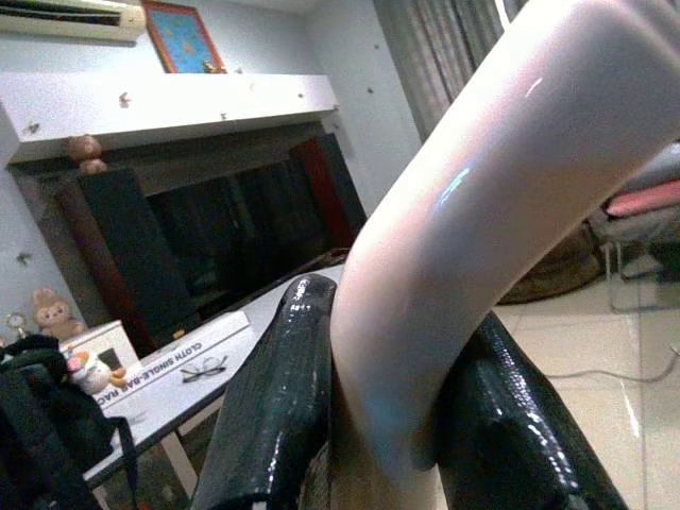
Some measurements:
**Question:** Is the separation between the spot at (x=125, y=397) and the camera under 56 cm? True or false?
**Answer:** false

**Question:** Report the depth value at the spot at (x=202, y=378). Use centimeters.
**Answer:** 107.2 cm, roughly.

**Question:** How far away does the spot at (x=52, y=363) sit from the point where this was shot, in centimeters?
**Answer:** 77.1 cm.

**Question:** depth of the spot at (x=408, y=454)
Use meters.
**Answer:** It's 0.068 m away.

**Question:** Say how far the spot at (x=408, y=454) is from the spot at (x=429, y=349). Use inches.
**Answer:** I'd say 0.8 in.

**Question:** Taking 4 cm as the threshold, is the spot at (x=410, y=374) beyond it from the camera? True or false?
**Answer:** true

